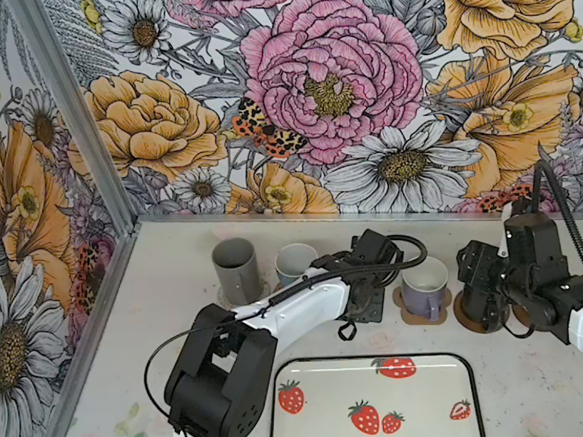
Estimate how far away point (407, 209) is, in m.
1.28
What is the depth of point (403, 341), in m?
1.04
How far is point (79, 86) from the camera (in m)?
1.03
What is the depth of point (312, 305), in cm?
66.5
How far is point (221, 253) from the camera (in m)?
1.02
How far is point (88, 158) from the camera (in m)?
1.11
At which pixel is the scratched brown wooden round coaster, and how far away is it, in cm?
(459, 303), 107.5 cm
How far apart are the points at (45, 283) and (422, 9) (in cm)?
82.0
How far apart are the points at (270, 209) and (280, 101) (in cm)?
29.4
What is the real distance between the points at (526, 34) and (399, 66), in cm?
23.2
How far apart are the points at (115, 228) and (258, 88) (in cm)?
49.8
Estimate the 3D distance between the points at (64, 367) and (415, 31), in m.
0.90
